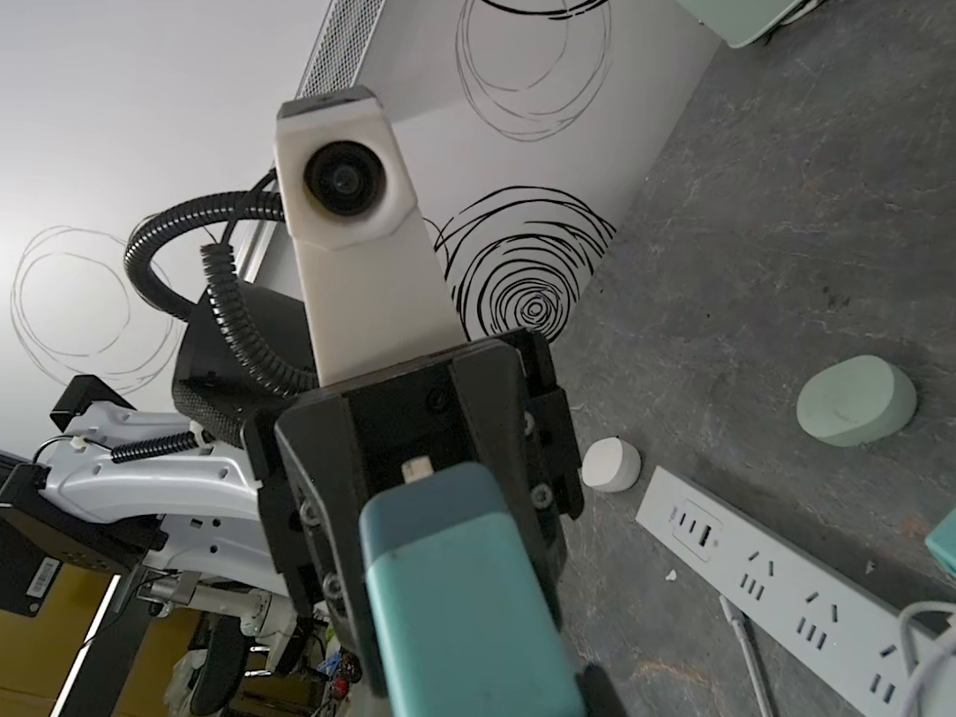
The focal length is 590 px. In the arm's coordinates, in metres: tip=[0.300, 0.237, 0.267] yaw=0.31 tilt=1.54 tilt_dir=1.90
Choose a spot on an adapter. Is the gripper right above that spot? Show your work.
Adapter: at (461, 621)
Going straight down, the gripper lands at: (503, 659)
Offset right in the image ≈ 0.003 m
Offset up in the image ≈ -0.002 m
Image right, in the arm's axes = (cos(yaw), sin(yaw)) = (cos(0.31), sin(0.31)) = (0.952, 0.305)
Image up, in the arm's axes = (-sin(yaw), cos(yaw)) = (-0.305, 0.952)
Move = offset right · image right + offset up · image up = 0.003 · (0.952, 0.305) + (-0.002) · (-0.305, 0.952) = (0.003, -0.001) m
New position = tip + move = (0.300, 0.237) + (0.003, -0.001) = (0.303, 0.236) m
Length of the move = √(0.003² + (-0.001)²) = 0.003 m
Lined up (within 0.02 m)? 0.003 < 0.02, so yes
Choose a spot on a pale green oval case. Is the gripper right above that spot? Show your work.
Pale green oval case: at (856, 402)
Going straight down, the gripper lands at: (503, 659)
Offset right in the image ≈ 0.097 m
Offset up in the image ≈ 0.235 m
Image right, in the arm's axes = (cos(yaw), sin(yaw)) = (cos(0.31), sin(0.31)) = (0.952, 0.305)
Image up, in the arm's axes = (-sin(yaw), cos(yaw)) = (-0.305, 0.952)
Move = offset right · image right + offset up · image up = 0.097 · (0.952, 0.305) + 0.235 · (-0.305, 0.952) = (0.021, 0.253) m
New position = tip + move = (0.300, 0.237) + (0.021, 0.253) = (0.321, 0.490) m
Length of the move = √(0.021² + 0.253²) = 0.254 m
Lined up (within 0.02 m)? 0.254 ≥ 0.02, so no
